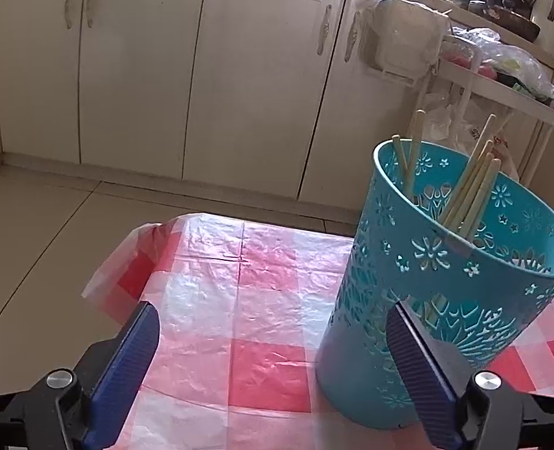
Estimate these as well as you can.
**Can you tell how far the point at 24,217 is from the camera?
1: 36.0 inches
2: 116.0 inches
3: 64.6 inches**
1

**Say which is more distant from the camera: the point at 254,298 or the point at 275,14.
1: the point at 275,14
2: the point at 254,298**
1

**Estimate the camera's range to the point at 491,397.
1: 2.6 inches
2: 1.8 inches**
1

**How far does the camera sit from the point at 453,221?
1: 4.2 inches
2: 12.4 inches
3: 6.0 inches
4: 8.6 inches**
4

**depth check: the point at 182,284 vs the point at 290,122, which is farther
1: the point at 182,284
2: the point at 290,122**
2

